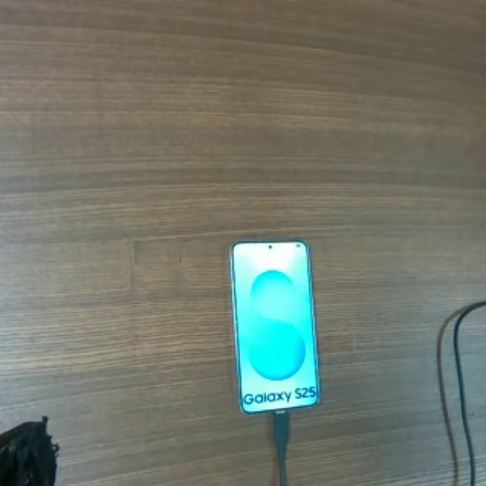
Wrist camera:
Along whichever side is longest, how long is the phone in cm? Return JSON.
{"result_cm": 14.4}
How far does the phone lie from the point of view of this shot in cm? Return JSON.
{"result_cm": 43.5}
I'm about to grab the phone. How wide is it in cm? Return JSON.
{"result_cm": 7.0}
